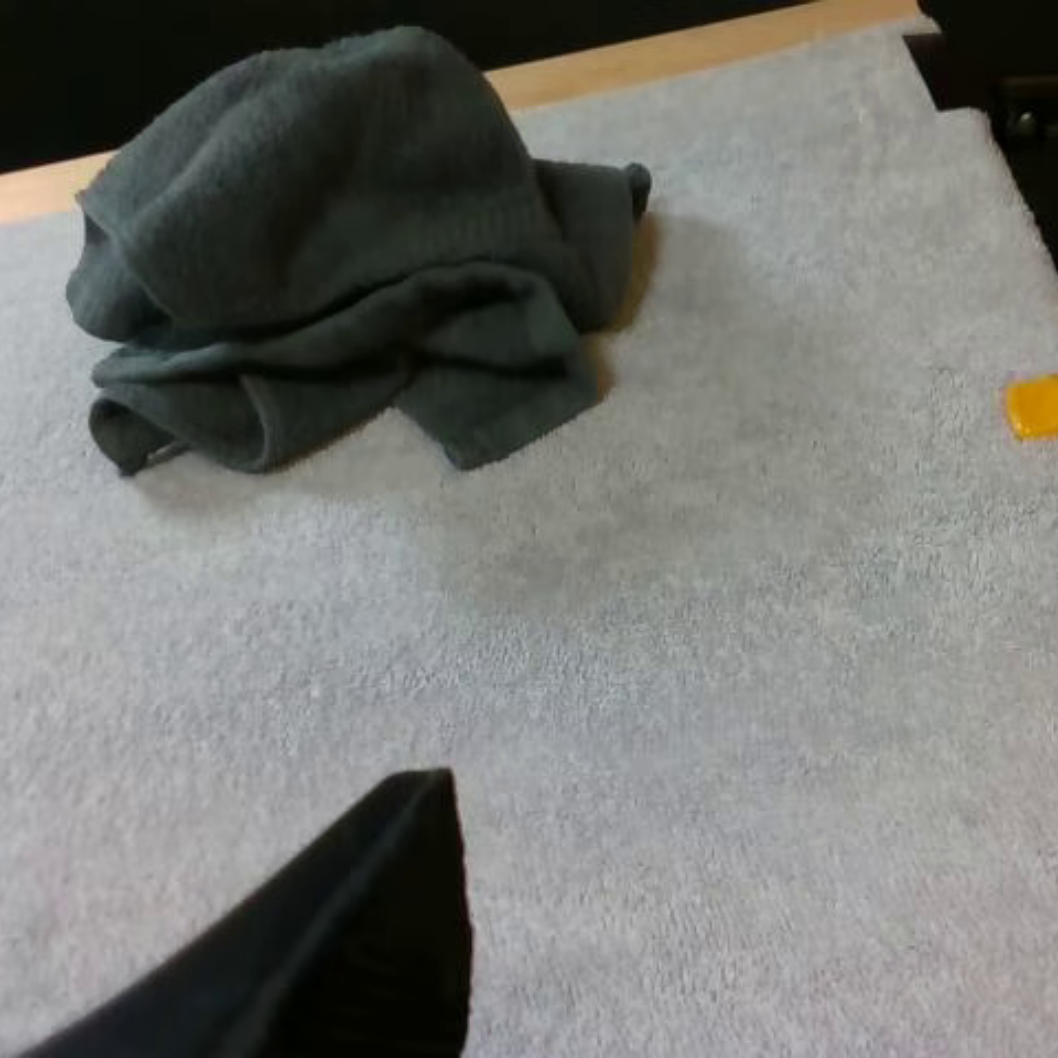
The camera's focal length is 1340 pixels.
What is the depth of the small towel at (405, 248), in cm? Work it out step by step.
Real span: about 20.5 cm
Edge pixels: (82, 253), (630, 246)
Span in pixels = sqrt((630 - 82)^2 + (253 - 246)^2) = 548 px
Distance = focal length * real span / span in pixels = 1340 * 20.5 / 548 = 50.1 cm
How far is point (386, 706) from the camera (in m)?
0.42
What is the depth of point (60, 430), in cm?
55.3
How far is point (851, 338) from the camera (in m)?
0.51
